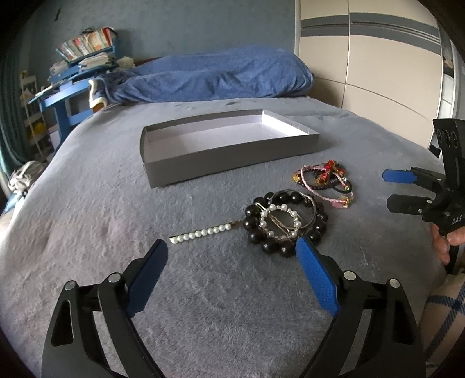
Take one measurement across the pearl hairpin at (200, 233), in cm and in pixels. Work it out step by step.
Physical size ≈ 6.2 cm
Edge pixels: (170, 240), (235, 225)
Size in pixels = √((235 − 170)² + (240 − 225)²) = 67 px
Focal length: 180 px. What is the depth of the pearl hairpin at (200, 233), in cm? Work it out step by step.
Distance = focal length × physical size ÷ size in pixels = 180 × 6.2 ÷ 67 = 16.7 cm
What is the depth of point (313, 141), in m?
0.28
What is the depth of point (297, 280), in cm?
11.9
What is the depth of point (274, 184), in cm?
22.1
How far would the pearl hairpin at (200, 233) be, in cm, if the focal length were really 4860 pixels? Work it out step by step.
Distance = focal length × physical size ÷ size in pixels = 4860 × 6.2 ÷ 67 = 449.7 cm
